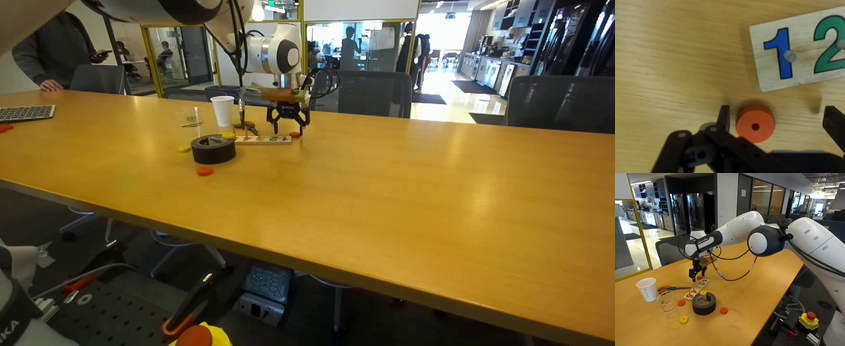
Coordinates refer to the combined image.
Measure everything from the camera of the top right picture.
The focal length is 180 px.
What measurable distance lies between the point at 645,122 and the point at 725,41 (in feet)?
0.36

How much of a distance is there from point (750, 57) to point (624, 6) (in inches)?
3.97

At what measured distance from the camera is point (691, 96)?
161 mm

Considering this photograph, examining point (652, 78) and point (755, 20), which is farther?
point (652, 78)

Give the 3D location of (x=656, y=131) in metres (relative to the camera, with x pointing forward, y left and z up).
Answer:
(0.177, 0.070, -0.044)

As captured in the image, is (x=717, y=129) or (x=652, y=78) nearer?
(x=717, y=129)

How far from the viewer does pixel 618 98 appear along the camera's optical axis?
0.17 m

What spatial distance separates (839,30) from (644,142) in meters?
0.20

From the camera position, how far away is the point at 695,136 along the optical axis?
11.7 centimetres

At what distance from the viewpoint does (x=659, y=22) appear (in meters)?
0.14

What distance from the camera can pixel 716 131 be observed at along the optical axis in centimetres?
11.3

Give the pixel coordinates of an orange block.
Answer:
[755, 119]

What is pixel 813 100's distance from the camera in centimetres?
15.6

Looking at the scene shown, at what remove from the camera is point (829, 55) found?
0.437 feet

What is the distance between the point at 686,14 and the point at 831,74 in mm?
124

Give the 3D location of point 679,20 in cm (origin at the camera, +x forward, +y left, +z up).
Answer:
(13.8, 3.8, 5.0)

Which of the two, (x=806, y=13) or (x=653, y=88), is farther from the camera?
(x=653, y=88)

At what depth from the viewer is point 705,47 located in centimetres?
14.4
